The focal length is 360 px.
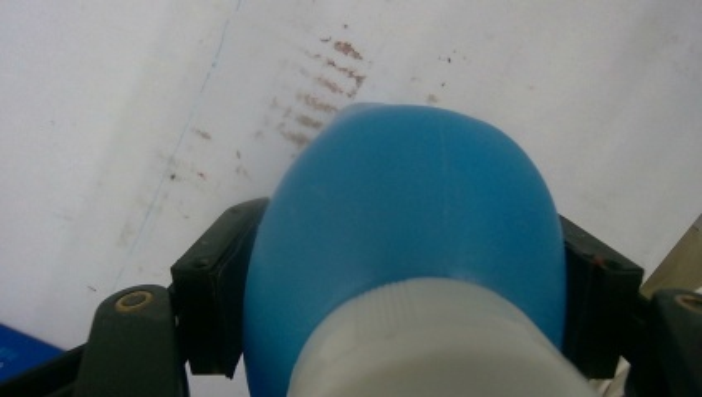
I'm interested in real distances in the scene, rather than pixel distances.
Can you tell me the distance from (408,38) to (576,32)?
95 mm

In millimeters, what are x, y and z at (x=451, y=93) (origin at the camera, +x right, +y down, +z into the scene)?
(57, -61, 205)

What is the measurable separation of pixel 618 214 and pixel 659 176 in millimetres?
33

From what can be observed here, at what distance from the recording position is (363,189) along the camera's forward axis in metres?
0.071

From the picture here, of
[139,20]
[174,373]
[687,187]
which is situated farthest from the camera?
[687,187]

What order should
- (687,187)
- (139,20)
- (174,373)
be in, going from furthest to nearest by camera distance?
(687,187) > (139,20) > (174,373)

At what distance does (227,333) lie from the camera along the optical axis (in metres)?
0.077

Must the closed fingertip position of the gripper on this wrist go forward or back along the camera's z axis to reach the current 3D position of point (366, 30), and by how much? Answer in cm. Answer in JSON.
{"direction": "forward", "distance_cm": 8.3}

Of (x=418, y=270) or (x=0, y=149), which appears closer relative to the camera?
(x=418, y=270)

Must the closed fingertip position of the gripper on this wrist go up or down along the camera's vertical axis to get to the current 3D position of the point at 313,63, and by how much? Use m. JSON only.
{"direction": "up", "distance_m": 0.083}

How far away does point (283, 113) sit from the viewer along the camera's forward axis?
0.205 m

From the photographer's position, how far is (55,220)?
21.6 centimetres

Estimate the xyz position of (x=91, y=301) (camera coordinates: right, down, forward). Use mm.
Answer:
(-166, 66, 229)

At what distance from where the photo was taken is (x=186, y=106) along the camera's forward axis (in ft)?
0.665

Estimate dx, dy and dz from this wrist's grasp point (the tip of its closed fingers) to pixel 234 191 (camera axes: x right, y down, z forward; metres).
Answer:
(-0.079, -0.013, 0.101)

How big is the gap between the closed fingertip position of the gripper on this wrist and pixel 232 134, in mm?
129

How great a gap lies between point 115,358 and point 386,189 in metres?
0.053

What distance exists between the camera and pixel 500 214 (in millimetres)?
73

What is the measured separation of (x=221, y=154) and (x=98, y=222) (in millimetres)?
88

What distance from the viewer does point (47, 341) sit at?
23.4cm

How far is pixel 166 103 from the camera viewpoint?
20.2 cm

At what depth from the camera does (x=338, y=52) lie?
198 millimetres

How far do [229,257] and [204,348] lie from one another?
0.064 ft

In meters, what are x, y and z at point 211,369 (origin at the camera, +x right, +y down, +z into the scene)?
(-0.030, 0.037, 0.077)

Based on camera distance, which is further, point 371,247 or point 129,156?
point 129,156

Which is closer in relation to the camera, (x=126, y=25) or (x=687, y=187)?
(x=126, y=25)
